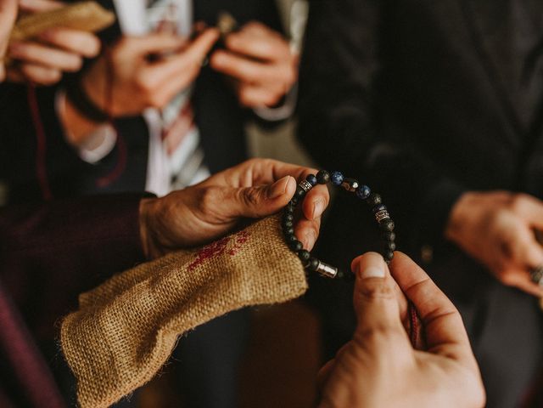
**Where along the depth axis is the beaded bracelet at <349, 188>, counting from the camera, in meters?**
0.356 m

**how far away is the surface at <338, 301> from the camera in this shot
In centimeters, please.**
50.9 cm

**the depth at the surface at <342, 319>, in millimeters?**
521 mm

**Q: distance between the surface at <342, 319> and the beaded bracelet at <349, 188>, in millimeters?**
204 mm

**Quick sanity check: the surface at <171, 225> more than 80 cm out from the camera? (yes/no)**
no

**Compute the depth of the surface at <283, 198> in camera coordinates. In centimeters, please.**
33.6 cm

